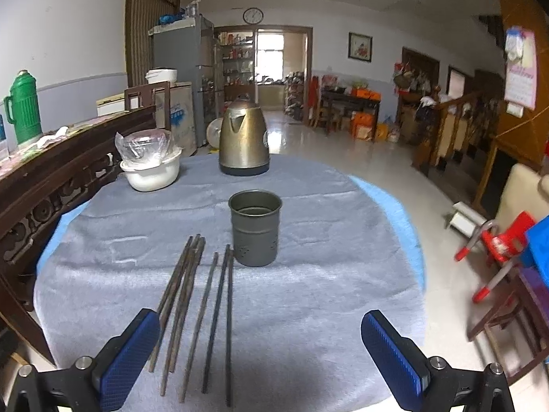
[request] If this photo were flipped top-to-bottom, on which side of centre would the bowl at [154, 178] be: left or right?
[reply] left
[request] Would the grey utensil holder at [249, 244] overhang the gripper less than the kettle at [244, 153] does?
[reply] yes
